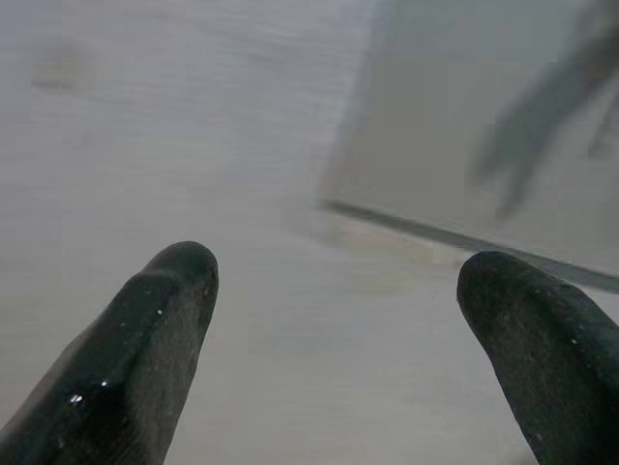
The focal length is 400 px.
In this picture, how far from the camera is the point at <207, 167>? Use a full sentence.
The distance between the camera and the point at <207, 167> comes out to 23.2 cm.
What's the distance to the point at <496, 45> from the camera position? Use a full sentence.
The distance between the camera and the point at <496, 45> comes out to 21.1 cm.
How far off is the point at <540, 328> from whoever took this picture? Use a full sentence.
From the viewpoint of this photo, the point at <540, 328> is 7.0 cm away.
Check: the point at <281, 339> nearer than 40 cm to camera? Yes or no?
yes
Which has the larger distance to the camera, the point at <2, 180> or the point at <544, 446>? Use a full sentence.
When the point at <2, 180> and the point at <544, 446> are compared by camera distance, the farther is the point at <2, 180>.
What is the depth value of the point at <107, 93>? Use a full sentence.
Relative to the camera, the point at <107, 93> sits at a depth of 21.6 cm.
